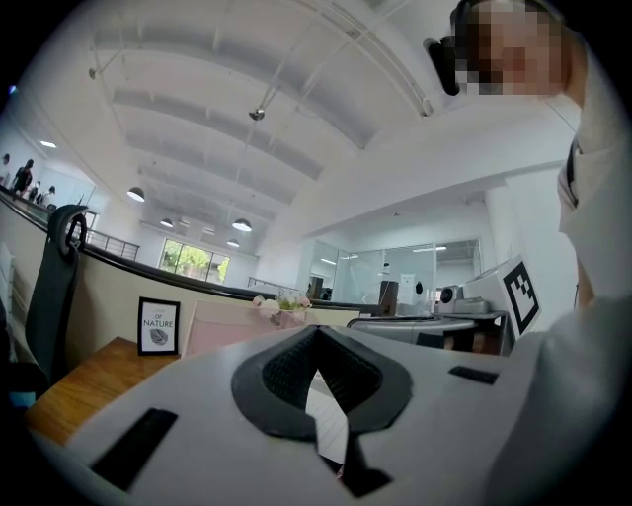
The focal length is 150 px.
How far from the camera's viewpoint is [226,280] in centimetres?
551.2

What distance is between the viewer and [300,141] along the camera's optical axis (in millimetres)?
2579

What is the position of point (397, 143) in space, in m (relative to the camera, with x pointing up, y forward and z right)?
(1.551, 1.702, 1.147)

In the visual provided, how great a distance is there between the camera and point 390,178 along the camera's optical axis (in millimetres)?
1714

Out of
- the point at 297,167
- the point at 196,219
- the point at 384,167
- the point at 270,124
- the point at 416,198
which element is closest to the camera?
the point at 416,198

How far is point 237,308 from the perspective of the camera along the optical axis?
1.110 ft

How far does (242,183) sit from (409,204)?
4148 millimetres

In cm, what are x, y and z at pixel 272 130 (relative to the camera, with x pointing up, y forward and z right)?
(237.2, 237.7, -87.4)

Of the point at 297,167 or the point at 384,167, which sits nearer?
the point at 384,167

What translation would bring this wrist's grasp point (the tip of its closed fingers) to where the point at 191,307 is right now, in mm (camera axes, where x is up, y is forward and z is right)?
(-158, 341, -487)

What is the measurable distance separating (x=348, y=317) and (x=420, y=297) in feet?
8.411

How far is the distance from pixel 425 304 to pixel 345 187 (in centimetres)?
273.8

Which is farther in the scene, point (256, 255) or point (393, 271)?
point (256, 255)

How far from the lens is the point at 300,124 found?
217.5 centimetres

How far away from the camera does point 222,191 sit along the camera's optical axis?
4.116 metres

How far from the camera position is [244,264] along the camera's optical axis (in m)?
5.919

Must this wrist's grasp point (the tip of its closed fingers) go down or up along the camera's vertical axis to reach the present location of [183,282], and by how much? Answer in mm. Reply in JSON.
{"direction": "down", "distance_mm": 65}

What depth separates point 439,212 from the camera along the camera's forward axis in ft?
8.121

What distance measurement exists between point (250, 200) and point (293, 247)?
7.369 feet

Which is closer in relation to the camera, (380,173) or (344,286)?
(380,173)

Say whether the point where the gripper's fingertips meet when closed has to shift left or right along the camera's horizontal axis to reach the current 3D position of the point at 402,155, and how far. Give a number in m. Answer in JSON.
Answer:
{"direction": "right", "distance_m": 1.115}

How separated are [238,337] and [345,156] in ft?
10.995

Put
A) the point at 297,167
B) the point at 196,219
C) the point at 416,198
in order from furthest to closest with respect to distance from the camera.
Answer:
1. the point at 196,219
2. the point at 297,167
3. the point at 416,198

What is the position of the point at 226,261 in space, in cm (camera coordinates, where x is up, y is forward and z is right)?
(-37.2, 562.3, -372.9)

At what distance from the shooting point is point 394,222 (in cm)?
322.7

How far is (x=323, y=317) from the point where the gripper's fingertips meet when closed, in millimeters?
775

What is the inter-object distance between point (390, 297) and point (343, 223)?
1472mm
